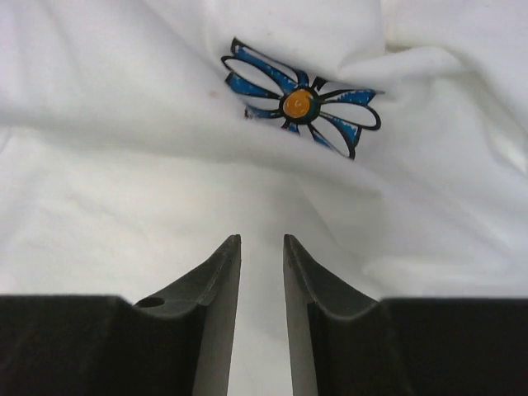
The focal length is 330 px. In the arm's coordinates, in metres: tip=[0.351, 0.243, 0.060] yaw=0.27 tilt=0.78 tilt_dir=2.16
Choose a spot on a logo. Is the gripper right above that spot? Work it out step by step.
Logo: pixel (338, 121)
Spot straight below the gripper: (283, 225)
Error right in the image ≈ 0.030 m
Error up in the image ≈ 0.057 m
Image right, in the arm's axes = (cos(yaw), sin(yaw)) = (cos(0.27), sin(0.27)) = (0.964, 0.267)
Image up, in the arm's axes = (-sin(yaw), cos(yaw)) = (-0.267, 0.964)
Move = error right · image right + error up · image up = 0.030 · (0.964, 0.267) + 0.057 · (-0.267, 0.964) = (0.014, 0.063) m
Goal = tip + move = (0.351, 0.243) + (0.014, 0.063) = (0.365, 0.306) m
Length of the move = √(0.014² + 0.063²) = 0.065 m
Lined up (within 0.02 m)? 0.065 ≥ 0.02, so no
